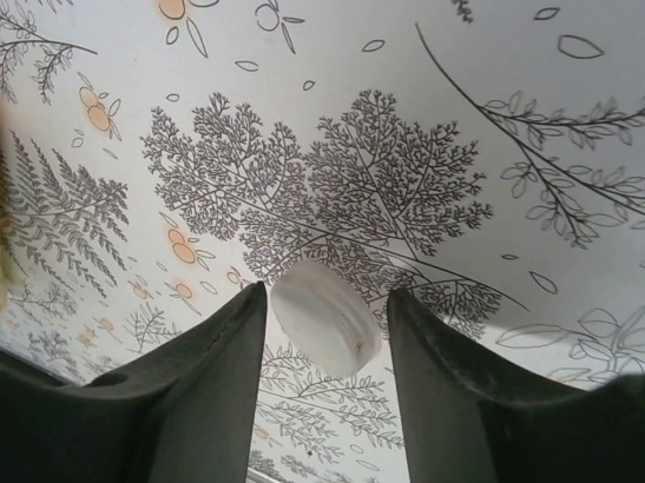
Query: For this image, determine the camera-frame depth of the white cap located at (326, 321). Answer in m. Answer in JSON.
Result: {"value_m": 0.148}
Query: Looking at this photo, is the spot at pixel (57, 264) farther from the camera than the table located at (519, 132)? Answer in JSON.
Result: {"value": true}
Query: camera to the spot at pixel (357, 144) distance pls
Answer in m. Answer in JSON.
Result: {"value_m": 0.125}
